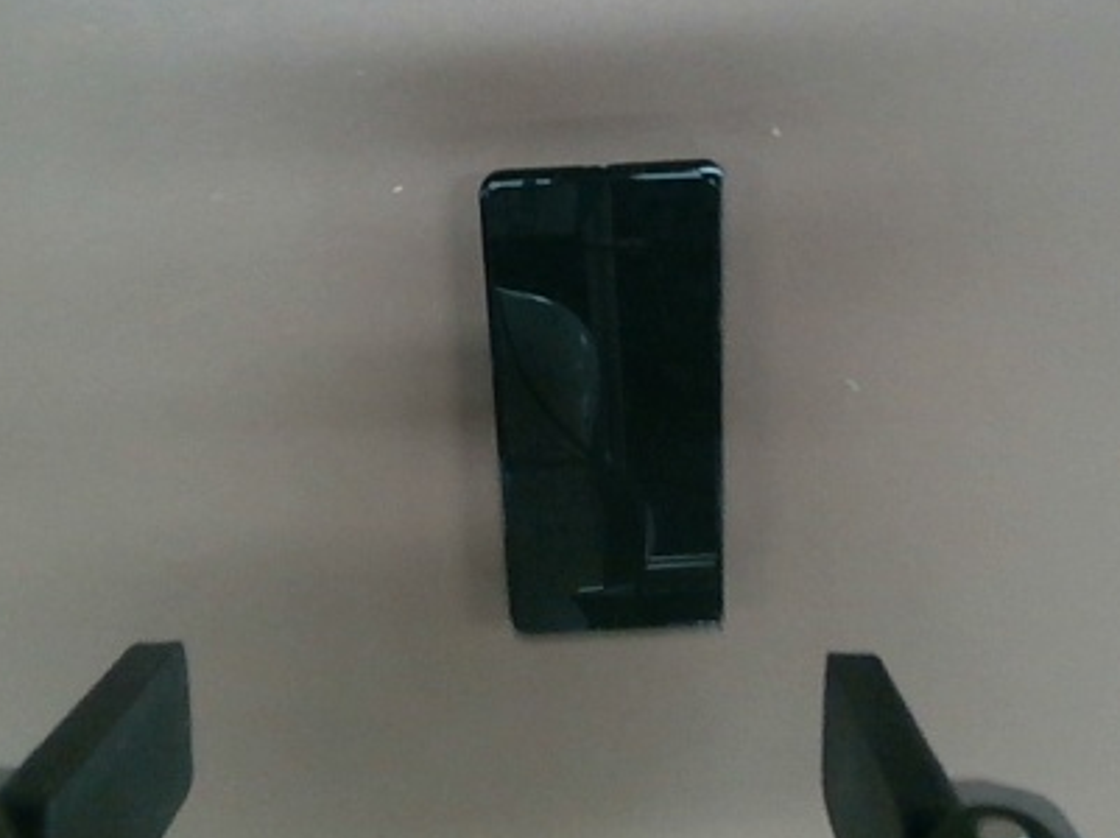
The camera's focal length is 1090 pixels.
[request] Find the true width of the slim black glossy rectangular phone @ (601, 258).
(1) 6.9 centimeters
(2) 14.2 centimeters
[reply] 1
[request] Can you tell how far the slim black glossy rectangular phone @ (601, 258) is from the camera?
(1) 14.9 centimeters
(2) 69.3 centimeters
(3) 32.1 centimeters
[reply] 3
